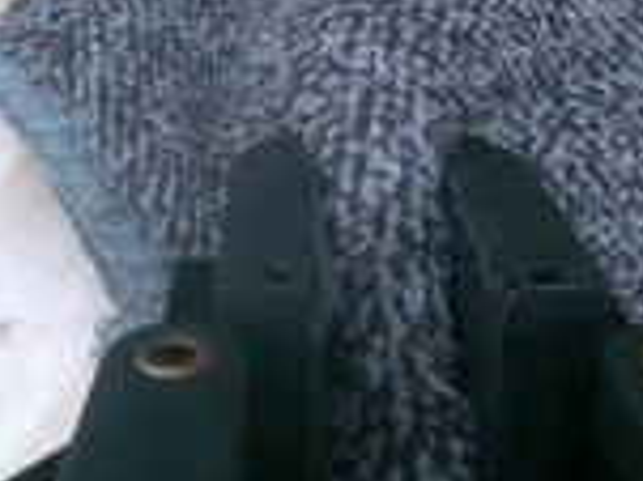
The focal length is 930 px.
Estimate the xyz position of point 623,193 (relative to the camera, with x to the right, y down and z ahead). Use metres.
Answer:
(0.033, -0.005, 0.101)

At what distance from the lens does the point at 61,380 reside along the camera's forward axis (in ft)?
0.433

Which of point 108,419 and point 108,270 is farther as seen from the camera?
point 108,270

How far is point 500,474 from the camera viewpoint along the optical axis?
79 mm

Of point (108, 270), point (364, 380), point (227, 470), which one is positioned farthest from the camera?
point (108, 270)

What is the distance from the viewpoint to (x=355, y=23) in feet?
0.329

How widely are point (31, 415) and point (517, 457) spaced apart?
7.7cm

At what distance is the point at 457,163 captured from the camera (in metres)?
0.092

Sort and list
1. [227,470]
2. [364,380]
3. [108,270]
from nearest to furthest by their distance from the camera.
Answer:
[227,470] < [364,380] < [108,270]

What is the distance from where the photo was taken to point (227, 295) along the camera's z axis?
74 millimetres

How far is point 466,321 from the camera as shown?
0.281 feet

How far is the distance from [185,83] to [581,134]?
4.6 cm

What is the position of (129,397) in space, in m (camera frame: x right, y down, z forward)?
(-0.014, 0.011, 0.066)

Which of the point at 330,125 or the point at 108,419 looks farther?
the point at 330,125

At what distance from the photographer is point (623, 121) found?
10.5cm

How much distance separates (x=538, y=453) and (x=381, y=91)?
39 millimetres

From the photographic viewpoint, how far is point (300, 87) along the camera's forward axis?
9.8 centimetres

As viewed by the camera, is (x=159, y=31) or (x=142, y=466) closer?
(x=142, y=466)

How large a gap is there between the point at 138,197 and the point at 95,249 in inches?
0.42

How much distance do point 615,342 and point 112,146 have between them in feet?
0.192

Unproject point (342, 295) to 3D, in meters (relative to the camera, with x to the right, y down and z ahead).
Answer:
(0.002, 0.005, 0.089)

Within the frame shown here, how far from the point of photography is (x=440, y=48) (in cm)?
10.0
